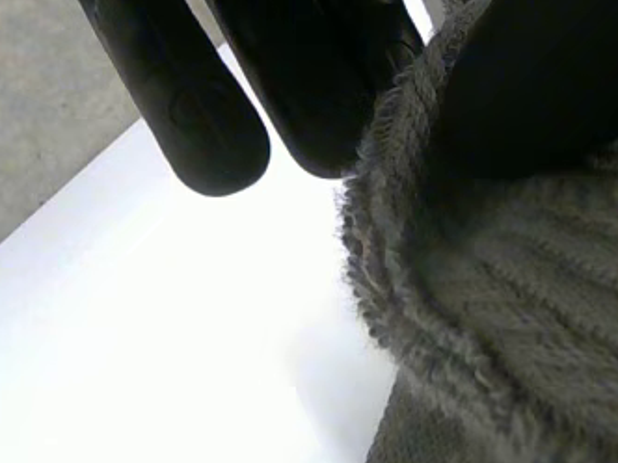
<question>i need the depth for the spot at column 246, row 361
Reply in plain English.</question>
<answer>By my estimate, the spot at column 246, row 361 is 360 millimeters from the camera.</answer>
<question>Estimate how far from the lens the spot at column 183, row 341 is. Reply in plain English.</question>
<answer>The estimated depth of the spot at column 183, row 341 from the camera is 396 millimeters.</answer>
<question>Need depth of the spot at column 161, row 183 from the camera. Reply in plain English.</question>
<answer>The estimated depth of the spot at column 161, row 183 from the camera is 545 millimeters.</answer>
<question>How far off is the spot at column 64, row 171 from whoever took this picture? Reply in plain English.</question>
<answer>In camera coordinates, the spot at column 64, row 171 has a depth of 668 millimeters.</answer>
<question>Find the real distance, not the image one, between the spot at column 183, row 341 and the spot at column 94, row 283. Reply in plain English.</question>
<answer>The spot at column 183, row 341 and the spot at column 94, row 283 sit about 127 millimeters from each other.</answer>
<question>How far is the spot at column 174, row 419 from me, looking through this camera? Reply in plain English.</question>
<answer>The distance from the camera to the spot at column 174, row 419 is 361 millimeters.</answer>
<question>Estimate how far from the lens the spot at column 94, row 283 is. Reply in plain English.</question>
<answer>The camera's distance to the spot at column 94, row 283 comes out to 498 millimeters.</answer>
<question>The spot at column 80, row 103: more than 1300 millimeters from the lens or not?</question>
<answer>no</answer>
